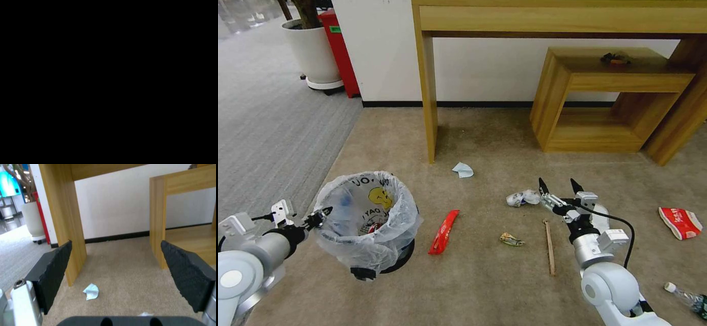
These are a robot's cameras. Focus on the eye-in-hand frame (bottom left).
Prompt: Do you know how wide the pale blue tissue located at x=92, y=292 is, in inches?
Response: Maybe 3.3in.

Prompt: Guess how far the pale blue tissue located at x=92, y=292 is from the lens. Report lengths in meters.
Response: The depth is 0.712m.

